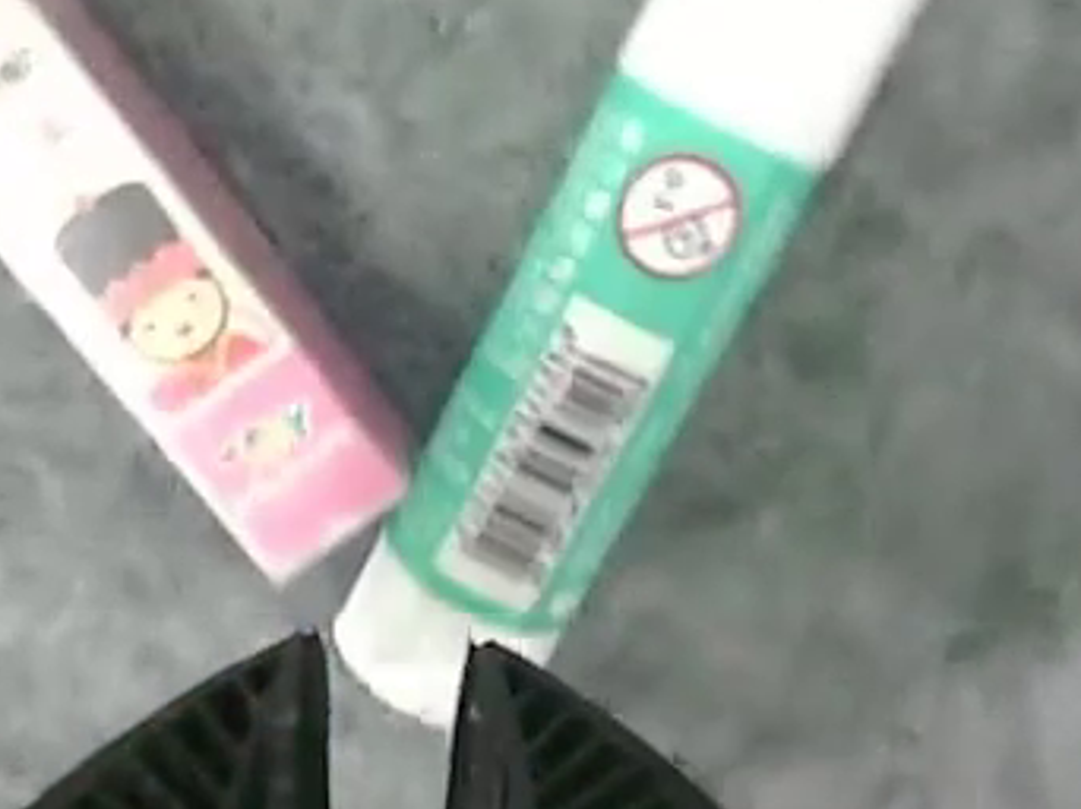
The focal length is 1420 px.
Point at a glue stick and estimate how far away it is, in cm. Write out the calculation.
Pixel: (624, 304)
Edge pixels: (536, 227), (730, 333)
Size in pixels = √((730 − 536)² + (333 − 227)²) = 221 px
True size ≈ 1.9 cm
Distance = focal length × true size ÷ size in pixels = 1420 × 1.9 ÷ 221 = 12.2 cm
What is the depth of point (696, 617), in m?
0.148
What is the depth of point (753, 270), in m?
0.121
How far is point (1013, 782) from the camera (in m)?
0.154
